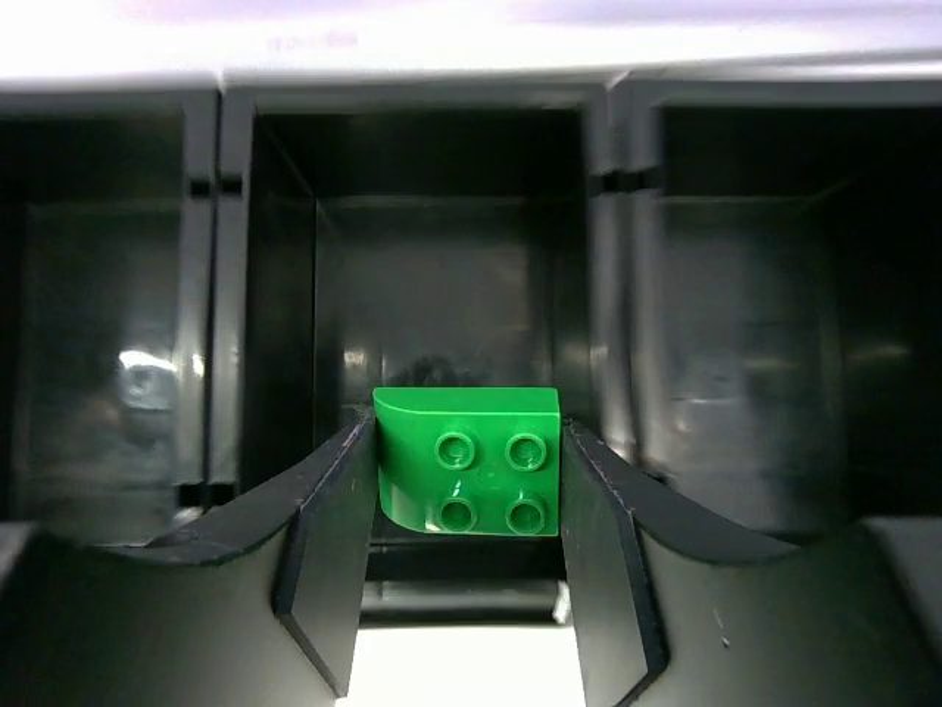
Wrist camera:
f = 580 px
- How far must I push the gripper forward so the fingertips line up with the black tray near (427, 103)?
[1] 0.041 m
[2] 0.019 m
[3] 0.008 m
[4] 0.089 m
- [4]
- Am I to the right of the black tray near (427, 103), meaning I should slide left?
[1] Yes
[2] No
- [1]
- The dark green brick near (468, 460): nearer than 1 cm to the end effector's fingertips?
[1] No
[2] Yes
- [1]
